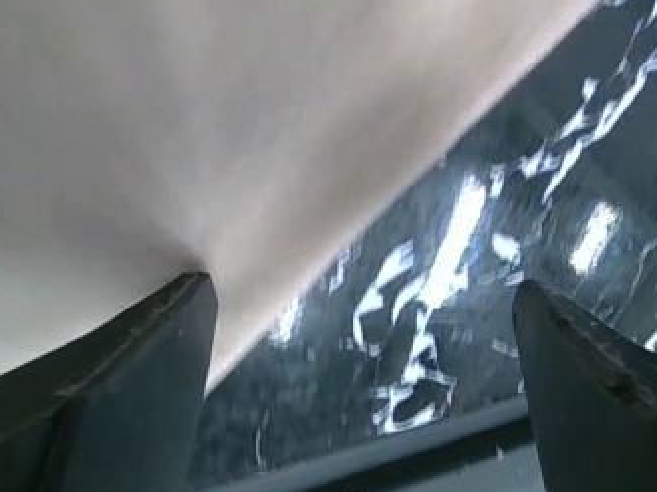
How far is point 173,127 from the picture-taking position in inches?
4.95

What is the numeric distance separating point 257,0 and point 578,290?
15.1 cm

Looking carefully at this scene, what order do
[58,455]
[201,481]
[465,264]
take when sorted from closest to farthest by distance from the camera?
[58,455] < [465,264] < [201,481]

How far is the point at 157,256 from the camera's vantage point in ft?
0.477

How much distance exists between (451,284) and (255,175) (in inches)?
2.94

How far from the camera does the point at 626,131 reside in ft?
0.592

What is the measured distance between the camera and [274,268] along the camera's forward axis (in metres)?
0.163

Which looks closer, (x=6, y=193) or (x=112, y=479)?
(x=112, y=479)

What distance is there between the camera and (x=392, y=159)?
153 mm

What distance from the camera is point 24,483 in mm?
73

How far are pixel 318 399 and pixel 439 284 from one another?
0.151ft

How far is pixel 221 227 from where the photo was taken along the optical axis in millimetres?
147

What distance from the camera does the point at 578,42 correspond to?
151mm

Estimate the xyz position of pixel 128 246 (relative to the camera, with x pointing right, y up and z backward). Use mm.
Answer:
(-36, 0, -141)

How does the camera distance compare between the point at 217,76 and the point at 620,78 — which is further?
the point at 620,78

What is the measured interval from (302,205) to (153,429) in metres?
0.055

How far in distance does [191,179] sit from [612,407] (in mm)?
78

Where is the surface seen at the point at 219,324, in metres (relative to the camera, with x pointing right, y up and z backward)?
(-0.023, -0.016, -0.168)

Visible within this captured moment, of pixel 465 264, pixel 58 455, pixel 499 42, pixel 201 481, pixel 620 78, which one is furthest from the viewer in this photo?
pixel 201 481

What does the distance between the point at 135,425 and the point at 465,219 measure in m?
0.097

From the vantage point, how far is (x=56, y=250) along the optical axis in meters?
0.134

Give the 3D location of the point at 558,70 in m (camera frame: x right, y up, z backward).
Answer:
(0.047, 0.036, -0.155)

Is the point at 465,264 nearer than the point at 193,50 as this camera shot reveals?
No
